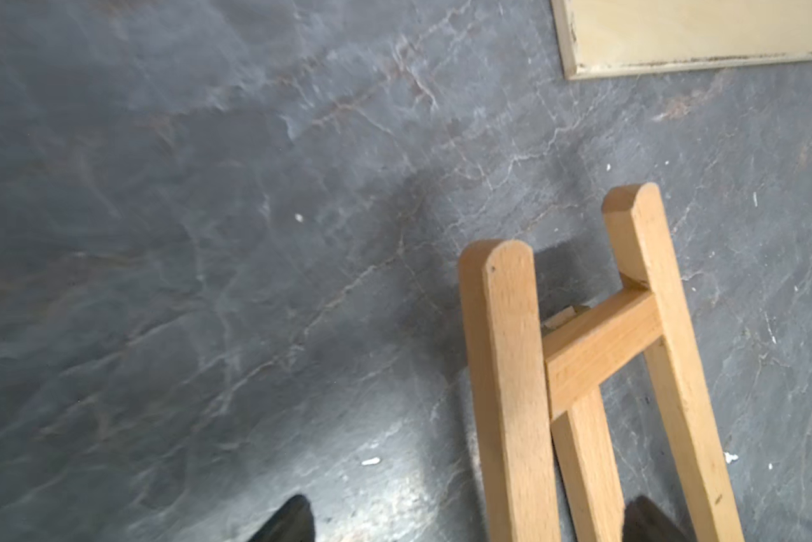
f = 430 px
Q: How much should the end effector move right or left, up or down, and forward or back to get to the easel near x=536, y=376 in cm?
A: 1.9 centimetres to the right, 0.4 centimetres up, 3.7 centimetres forward.
